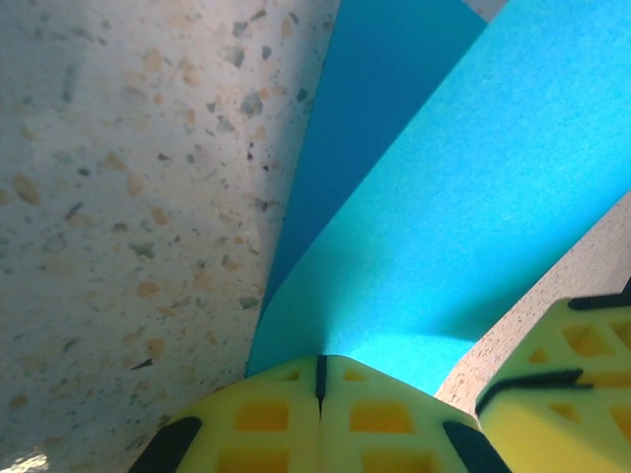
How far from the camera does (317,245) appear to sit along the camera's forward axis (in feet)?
0.234

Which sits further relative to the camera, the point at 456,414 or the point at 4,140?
the point at 456,414

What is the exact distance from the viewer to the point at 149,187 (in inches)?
2.02

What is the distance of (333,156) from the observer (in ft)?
0.210

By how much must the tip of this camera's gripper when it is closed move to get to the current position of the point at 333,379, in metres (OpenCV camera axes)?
(0.002, -0.006, -0.017)

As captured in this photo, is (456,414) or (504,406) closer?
(456,414)

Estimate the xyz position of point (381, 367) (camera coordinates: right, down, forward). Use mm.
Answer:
(19, 38, 110)

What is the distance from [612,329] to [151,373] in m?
0.115

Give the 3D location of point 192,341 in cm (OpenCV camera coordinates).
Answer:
(-2.1, 1.8, 6.6)

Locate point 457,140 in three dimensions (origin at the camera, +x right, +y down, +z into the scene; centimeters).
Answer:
(2.6, -1.7, 6.9)

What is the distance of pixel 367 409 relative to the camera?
0.225 ft

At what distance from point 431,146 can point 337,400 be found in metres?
0.048

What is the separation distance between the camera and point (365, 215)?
0.071 metres

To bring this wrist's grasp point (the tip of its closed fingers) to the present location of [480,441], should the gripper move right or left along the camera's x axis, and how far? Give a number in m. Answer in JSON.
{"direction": "right", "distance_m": 0.023}

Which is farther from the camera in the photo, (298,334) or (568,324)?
(568,324)

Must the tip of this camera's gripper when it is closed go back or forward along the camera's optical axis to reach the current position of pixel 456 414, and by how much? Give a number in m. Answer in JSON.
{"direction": "back", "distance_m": 0.030}

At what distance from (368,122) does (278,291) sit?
3.5 cm

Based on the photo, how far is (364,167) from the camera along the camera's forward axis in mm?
65

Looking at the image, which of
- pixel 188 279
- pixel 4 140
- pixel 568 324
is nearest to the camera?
pixel 4 140

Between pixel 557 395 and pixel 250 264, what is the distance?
79 mm

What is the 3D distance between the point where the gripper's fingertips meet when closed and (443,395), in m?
0.104

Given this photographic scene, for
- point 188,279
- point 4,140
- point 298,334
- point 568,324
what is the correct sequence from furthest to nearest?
1. point 568,324
2. point 298,334
3. point 188,279
4. point 4,140

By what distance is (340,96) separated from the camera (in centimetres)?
6.0

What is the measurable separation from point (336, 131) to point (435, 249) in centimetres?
4.0

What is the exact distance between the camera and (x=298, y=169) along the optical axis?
66 mm

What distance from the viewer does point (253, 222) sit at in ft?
0.213
